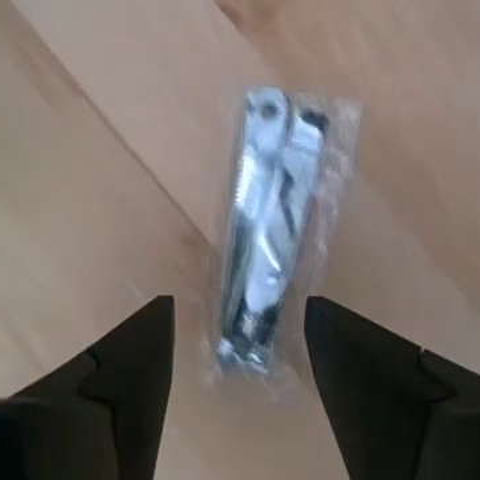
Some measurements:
Q: State the up/down offset of the silvery sachet at (x=274, y=212) from the gripper's pointing line in the gripper's frame. (Unit: mm)
A: up by 23 millimeters
Q: Give me the side offset to the silvery sachet at (x=274, y=212), measured from the fingertips. (Unit: mm)
A: right by 9 millimeters
Q: Moving forward 10 millimeters along where it's aimed, does the hand stay short of the silvery sachet at (x=274, y=212)? Yes or no?
A: yes
